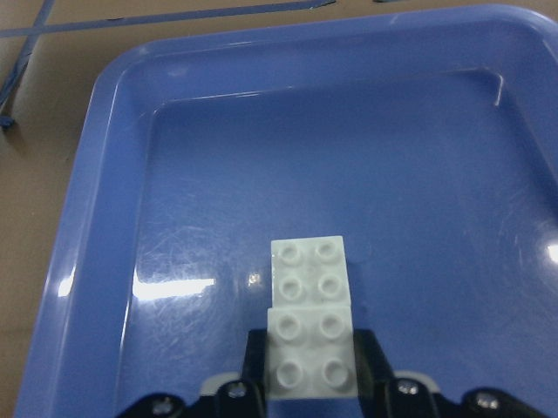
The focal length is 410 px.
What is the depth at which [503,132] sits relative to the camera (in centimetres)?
22.5

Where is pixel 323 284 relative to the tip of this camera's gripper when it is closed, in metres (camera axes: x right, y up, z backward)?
(0.006, 0.027, -0.006)

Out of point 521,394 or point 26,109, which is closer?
point 521,394

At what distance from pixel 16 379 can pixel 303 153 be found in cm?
17.7

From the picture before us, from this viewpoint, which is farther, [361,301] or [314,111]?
[314,111]

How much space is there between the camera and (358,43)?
0.24 meters

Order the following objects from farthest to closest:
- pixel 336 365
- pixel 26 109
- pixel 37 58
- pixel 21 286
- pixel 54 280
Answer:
1. pixel 37 58
2. pixel 26 109
3. pixel 21 286
4. pixel 54 280
5. pixel 336 365

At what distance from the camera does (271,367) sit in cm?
14.7

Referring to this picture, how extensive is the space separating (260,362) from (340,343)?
34mm

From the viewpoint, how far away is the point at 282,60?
0.24 metres

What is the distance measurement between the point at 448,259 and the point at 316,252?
0.214 ft

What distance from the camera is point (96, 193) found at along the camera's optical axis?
0.20m

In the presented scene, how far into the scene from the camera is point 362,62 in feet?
0.81

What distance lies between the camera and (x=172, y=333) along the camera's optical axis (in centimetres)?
18.3

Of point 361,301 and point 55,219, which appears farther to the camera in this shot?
point 55,219

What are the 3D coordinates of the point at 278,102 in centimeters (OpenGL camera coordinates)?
(-0.1, 6.7, -25.3)

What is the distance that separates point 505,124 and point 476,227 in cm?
7.2

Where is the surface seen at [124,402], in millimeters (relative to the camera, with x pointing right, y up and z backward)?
(-66, -81, -169)

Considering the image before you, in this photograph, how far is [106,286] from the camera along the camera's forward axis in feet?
0.61

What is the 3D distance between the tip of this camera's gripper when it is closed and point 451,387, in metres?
0.06

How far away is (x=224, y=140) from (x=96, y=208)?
8.3 cm

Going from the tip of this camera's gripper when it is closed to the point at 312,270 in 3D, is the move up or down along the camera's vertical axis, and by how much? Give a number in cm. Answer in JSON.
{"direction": "up", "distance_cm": 3.2}

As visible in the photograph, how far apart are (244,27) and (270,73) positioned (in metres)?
0.07

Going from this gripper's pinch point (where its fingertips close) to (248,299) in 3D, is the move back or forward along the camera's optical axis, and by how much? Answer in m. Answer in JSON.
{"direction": "forward", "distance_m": 0.028}

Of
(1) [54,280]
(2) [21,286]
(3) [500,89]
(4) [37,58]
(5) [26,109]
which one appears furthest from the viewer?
(4) [37,58]

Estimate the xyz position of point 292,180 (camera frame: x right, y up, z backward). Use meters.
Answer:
(0.006, 0.016, -0.221)

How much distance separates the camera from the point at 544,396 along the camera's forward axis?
6.19 inches
